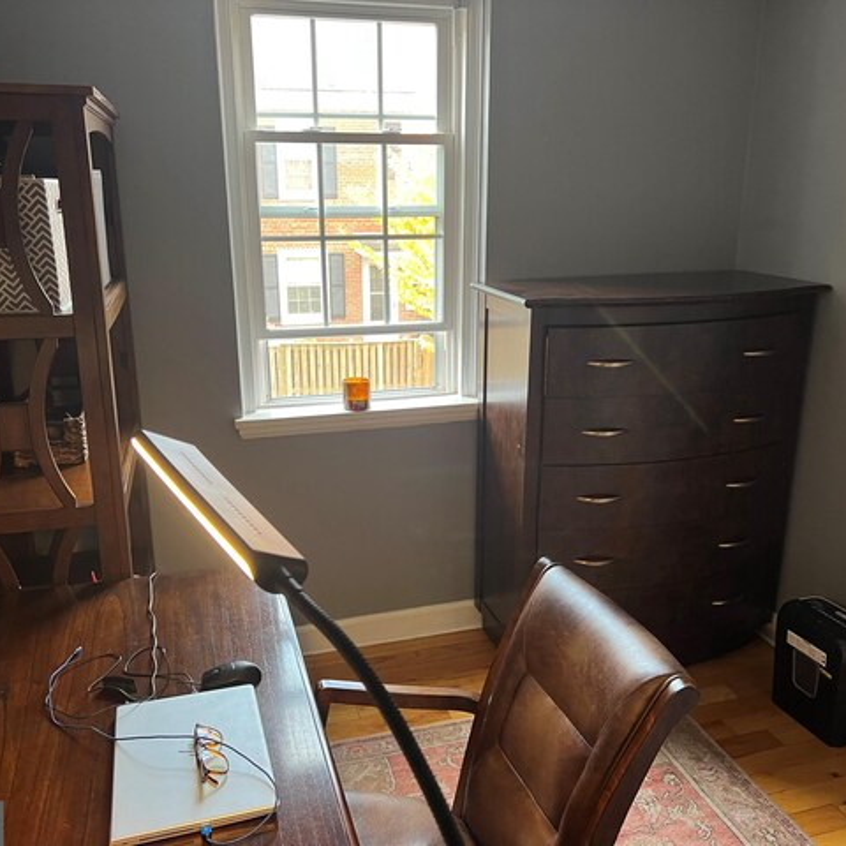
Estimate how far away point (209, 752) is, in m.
1.19
